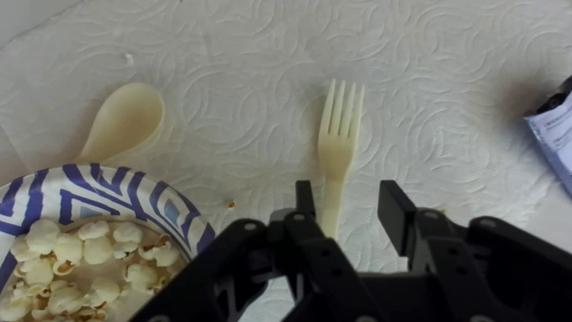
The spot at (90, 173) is 0.036 m above the table.
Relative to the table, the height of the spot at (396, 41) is 0.000 m.
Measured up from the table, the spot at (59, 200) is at 0.025 m.
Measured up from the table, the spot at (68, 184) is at 0.033 m.
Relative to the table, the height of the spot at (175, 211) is 0.036 m.
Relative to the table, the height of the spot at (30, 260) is 0.019 m.
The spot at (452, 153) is 0.000 m above the table.
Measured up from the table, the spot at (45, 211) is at 0.021 m.
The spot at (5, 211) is 0.032 m above the table.
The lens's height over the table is 0.197 m.
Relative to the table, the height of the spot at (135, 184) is 0.036 m.
